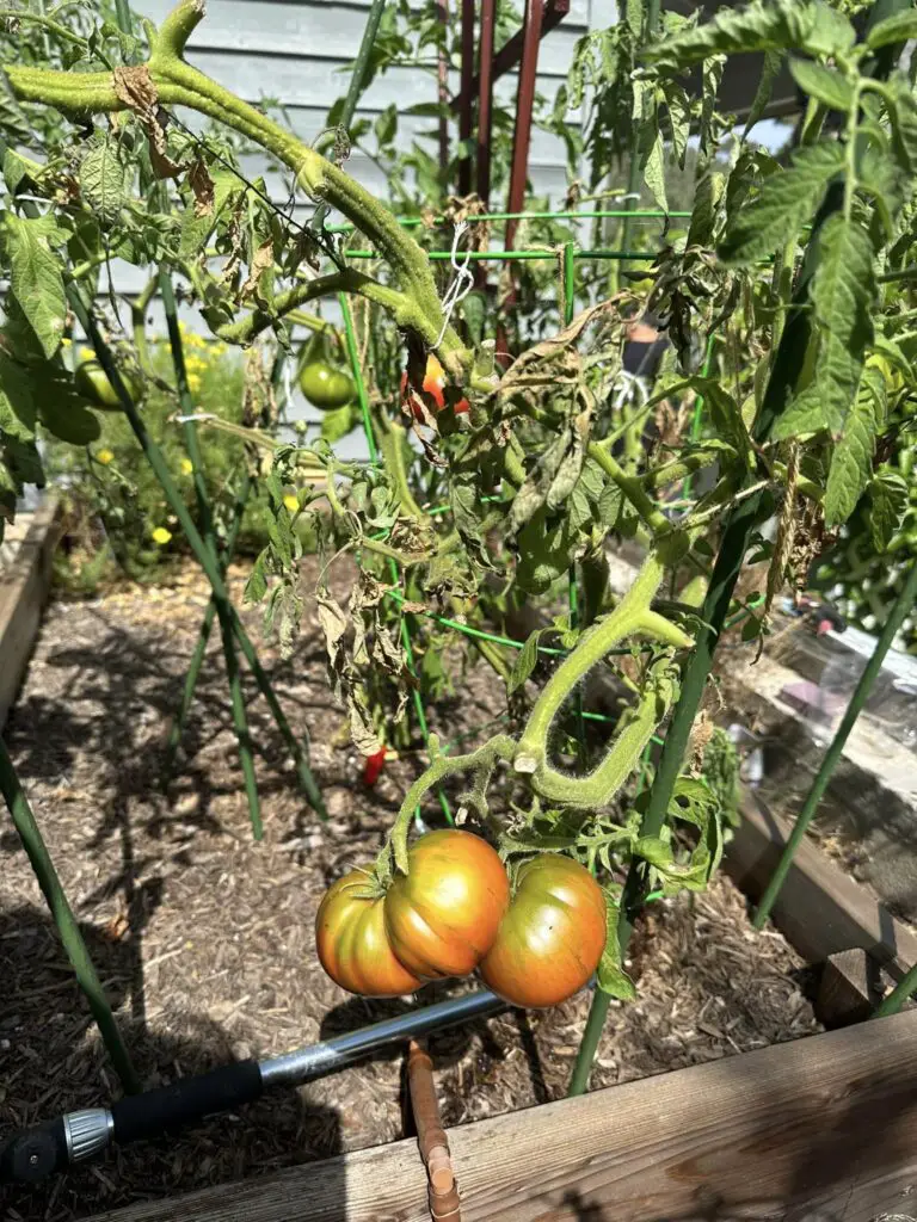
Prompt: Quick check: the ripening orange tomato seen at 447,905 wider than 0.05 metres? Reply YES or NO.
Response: YES

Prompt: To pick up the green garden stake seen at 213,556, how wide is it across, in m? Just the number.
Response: 0.011

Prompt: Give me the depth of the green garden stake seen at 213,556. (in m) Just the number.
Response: 1.122

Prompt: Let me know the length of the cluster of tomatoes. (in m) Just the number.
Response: 0.185

